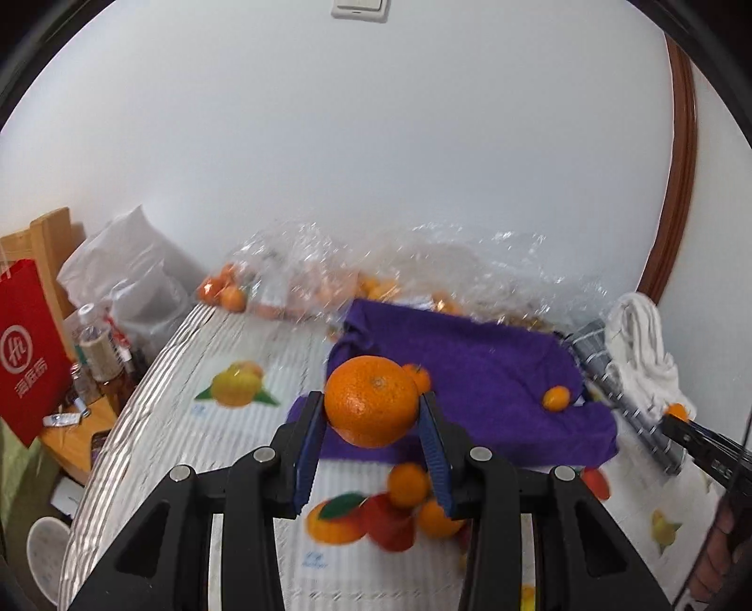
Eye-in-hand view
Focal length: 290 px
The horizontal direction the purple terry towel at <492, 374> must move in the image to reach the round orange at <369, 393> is left.
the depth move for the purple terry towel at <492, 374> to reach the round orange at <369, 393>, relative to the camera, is closer
